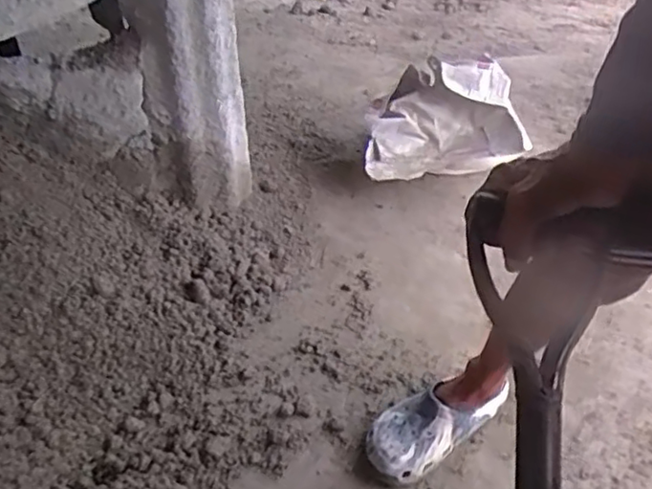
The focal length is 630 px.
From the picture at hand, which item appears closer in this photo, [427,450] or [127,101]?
[427,450]

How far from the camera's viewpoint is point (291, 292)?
4.242 feet

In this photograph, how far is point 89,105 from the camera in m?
1.223

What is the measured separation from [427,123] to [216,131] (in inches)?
20.13

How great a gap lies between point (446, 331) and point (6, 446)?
2.454ft

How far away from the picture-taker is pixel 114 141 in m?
1.296

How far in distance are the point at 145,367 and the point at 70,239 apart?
0.259 meters

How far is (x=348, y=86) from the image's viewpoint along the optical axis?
2080 millimetres

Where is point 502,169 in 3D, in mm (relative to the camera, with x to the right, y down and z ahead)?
(149, -63, 534)

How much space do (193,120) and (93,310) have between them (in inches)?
17.71

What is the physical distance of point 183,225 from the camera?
132.3 cm

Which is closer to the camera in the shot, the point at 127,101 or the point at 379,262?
the point at 127,101

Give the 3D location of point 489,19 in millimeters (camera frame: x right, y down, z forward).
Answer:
(687, -942, 2628)

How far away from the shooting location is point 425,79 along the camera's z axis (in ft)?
4.835

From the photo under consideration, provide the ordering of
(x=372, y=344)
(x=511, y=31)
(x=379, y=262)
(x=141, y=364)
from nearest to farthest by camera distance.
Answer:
(x=141, y=364)
(x=372, y=344)
(x=379, y=262)
(x=511, y=31)

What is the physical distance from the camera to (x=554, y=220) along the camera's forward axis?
0.518 metres

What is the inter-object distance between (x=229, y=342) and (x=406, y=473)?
0.404 meters

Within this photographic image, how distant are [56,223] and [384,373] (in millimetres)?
628

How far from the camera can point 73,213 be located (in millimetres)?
1158

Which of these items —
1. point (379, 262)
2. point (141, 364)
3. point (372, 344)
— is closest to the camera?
point (141, 364)

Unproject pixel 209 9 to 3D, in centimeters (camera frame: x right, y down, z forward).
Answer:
(-22.0, -44.5, 118.8)

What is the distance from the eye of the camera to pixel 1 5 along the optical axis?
3.268ft

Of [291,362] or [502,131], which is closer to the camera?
[291,362]
